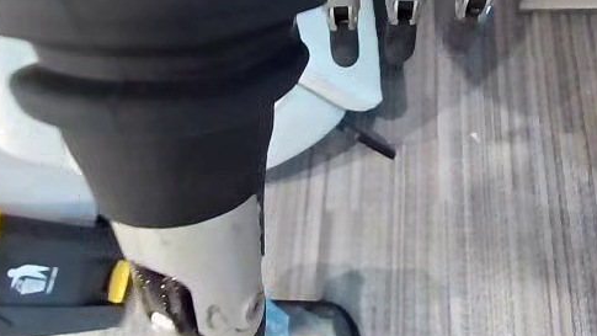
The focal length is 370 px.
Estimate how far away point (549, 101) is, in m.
0.62
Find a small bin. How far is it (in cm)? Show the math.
Location: (40, 278)
Endpoints: (45, 222), (45, 335)
Span in pixels = 335 − 222 = 113 px
True span ≈ 31.5 cm
Distance from the camera = focal length × true span ÷ span in pixels = 370 × 31.5 ÷ 113 = 103.1 cm
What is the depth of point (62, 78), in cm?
4.8
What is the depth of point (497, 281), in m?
0.57
